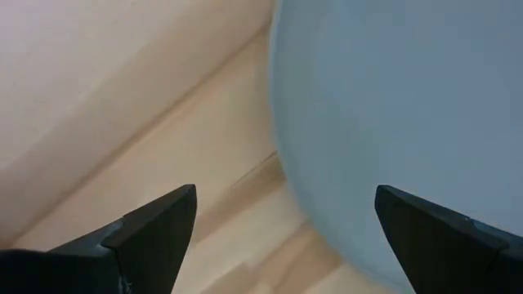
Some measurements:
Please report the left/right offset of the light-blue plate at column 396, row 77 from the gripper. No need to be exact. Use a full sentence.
The left/right gap between the gripper fingers and the light-blue plate measures 6cm to the right.
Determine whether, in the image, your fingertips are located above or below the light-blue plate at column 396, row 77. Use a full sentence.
The fingertips appear below the light-blue plate at column 396, row 77 in the image.
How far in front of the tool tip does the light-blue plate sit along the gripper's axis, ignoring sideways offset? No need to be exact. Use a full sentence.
The approach-axis offset between the TCP and the light-blue plate is 5cm.
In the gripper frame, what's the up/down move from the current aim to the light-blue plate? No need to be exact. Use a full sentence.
Aligning the fingers with the light-blue plate, as seen in the wrist camera, takes a vertical move of 4cm up.
